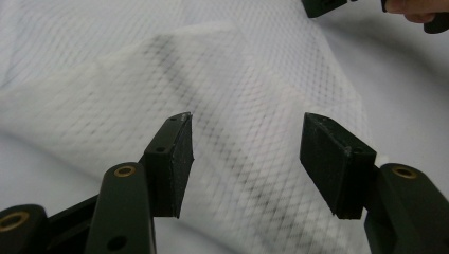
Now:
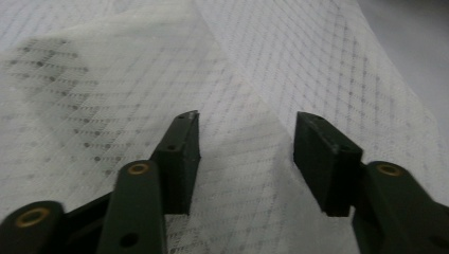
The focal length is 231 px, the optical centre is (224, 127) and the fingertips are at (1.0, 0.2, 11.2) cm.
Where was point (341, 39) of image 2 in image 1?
[315, 56]
